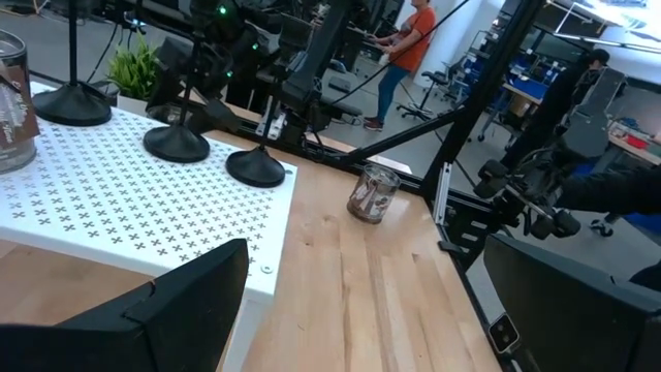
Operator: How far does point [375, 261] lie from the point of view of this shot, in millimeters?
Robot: Roughly 552 mm.
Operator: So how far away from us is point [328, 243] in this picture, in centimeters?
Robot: Roughly 55.0 cm.
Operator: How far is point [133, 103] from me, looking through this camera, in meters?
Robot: Roughly 0.584 m.
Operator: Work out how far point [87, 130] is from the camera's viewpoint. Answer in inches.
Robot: Roughly 13.2 in.
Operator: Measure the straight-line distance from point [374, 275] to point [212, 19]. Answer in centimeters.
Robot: Roughly 42.3 cm.
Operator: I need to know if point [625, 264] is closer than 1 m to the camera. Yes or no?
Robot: No.
